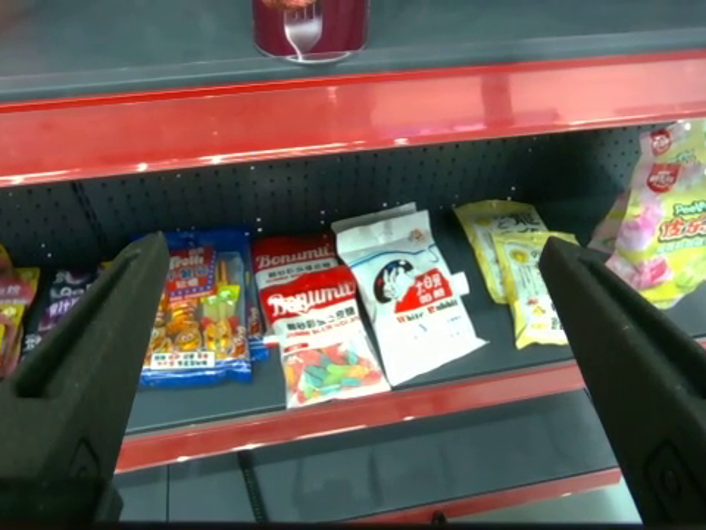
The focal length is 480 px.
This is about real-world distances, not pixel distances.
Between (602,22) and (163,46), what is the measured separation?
26.7cm

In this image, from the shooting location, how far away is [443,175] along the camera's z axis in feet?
2.448

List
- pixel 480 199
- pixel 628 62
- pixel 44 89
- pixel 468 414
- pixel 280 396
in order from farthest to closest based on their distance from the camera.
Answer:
1. pixel 468 414
2. pixel 480 199
3. pixel 280 396
4. pixel 628 62
5. pixel 44 89

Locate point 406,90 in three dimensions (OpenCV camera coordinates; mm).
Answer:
(28, -94, 263)

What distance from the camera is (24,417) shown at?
0.074m

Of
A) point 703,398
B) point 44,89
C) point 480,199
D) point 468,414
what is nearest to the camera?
point 703,398

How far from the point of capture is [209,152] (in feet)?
0.824

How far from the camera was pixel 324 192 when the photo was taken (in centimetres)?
70.9

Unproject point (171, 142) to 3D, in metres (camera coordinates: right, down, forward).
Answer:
(-0.096, -0.064, 0.245)

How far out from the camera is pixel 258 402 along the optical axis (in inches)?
22.02

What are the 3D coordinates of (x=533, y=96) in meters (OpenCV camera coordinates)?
(0.101, -0.095, 0.279)

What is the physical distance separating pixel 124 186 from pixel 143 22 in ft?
1.240

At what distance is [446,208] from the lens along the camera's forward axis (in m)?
0.790

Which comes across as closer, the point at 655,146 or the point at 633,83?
the point at 633,83

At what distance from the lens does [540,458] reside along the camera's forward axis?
93.9cm

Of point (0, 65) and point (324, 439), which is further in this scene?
point (324, 439)

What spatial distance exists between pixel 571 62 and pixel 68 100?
0.270m

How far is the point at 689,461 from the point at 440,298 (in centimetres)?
55.7

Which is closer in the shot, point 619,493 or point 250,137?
point 250,137

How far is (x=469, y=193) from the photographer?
2.567 feet

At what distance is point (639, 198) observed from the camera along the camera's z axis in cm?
61.3

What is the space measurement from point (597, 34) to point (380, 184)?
0.446 m

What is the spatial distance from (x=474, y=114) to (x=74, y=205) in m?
0.566
